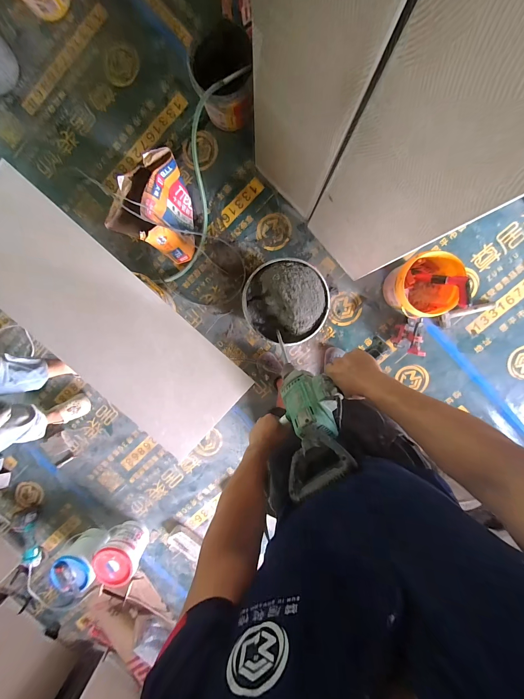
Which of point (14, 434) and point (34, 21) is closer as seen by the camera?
point (14, 434)

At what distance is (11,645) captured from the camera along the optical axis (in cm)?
141.0

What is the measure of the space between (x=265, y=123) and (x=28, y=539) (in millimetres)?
2227

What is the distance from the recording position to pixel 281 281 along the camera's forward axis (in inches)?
36.59

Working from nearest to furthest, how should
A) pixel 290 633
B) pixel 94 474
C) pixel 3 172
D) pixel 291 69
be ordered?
pixel 290 633
pixel 291 69
pixel 3 172
pixel 94 474

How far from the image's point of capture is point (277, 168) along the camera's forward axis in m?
1.082

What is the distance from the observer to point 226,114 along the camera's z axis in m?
1.064

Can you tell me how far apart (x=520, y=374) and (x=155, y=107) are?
6.853 feet

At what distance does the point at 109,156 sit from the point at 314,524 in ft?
5.362

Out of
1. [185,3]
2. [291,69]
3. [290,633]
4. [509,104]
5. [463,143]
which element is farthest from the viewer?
[185,3]

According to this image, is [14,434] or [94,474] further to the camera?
[94,474]

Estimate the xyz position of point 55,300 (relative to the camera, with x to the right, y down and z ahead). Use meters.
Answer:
(-0.698, -0.164, 0.913)

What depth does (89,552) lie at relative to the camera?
1429 millimetres

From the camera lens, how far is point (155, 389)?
1.023m

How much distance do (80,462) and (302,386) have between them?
4.829ft

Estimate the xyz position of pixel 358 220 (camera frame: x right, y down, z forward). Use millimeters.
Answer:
(318, -426, 893)

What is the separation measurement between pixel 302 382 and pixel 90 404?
1280 mm

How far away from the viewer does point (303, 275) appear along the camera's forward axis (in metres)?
0.940

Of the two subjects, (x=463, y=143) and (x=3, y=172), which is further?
(x=3, y=172)

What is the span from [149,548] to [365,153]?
1993 mm

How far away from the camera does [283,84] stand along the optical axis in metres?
0.713

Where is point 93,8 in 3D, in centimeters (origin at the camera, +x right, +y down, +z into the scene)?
(-71.9, -145.1, 115.4)

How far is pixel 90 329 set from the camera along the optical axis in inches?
37.85
